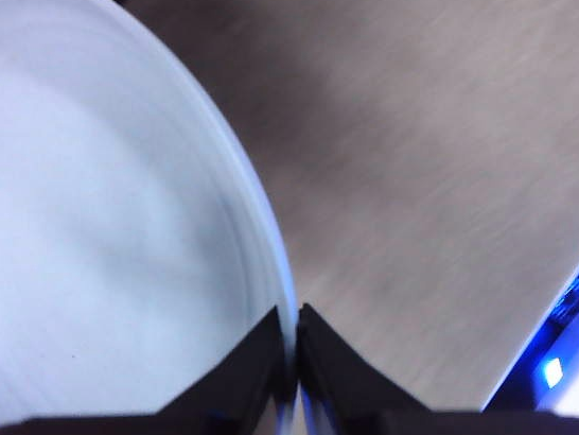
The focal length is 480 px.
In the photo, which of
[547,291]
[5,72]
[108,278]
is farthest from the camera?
[547,291]

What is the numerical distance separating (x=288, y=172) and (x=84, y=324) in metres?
0.167

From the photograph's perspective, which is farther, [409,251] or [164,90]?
[409,251]

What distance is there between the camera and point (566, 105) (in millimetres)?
262

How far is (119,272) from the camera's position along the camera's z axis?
17.1cm

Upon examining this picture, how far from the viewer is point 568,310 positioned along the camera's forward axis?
267mm

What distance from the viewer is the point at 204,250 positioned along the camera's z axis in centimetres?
15.1

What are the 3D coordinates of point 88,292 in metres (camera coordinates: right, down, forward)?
(-0.074, 0.028, 0.178)

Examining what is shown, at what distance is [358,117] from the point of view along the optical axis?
29.6cm

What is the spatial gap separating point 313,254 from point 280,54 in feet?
0.432

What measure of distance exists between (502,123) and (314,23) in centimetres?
13.0

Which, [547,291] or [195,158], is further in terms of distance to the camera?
[547,291]

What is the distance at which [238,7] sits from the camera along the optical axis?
32.6cm

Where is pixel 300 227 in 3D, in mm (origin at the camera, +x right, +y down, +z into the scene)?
(7, 7, 311)

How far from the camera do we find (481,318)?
27.7 cm

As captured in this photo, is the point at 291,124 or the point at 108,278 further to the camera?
the point at 291,124

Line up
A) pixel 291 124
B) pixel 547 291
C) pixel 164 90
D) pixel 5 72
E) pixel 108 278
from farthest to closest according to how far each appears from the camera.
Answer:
pixel 291 124 → pixel 547 291 → pixel 108 278 → pixel 5 72 → pixel 164 90

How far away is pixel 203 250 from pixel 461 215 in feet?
0.591

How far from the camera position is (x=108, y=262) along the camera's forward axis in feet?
0.562

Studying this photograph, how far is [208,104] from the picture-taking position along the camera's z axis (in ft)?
0.411

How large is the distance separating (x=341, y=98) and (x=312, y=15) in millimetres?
58

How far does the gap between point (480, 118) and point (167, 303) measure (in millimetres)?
206

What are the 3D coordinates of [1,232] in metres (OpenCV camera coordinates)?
(-0.107, 0.006, 0.181)
